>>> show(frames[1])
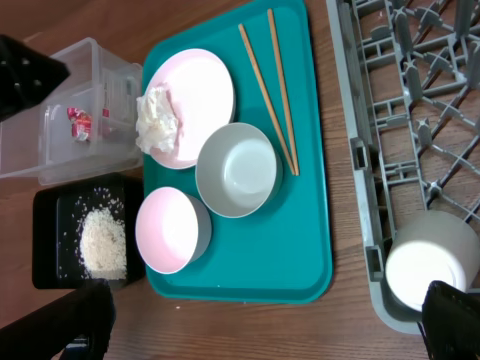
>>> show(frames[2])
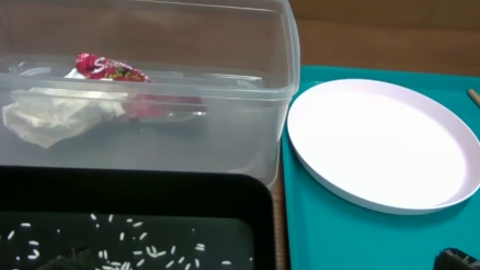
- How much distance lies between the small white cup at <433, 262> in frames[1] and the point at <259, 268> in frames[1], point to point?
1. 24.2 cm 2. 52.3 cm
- 1
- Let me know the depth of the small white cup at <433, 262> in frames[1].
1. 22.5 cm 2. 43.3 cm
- 1
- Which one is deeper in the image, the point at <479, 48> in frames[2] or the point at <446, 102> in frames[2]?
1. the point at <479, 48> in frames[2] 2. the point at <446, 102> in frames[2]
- 1
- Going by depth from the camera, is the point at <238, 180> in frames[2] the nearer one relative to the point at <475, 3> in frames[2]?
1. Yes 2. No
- 1
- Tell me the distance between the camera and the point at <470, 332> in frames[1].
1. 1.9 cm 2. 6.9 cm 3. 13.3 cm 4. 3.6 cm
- 2
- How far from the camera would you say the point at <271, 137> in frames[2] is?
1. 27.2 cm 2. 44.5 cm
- 1
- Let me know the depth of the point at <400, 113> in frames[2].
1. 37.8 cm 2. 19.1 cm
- 1
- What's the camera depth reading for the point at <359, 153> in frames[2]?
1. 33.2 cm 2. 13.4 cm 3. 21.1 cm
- 1
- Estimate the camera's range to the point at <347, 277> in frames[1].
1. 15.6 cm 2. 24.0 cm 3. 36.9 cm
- 3
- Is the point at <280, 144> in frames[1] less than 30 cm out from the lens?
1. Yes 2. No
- 2
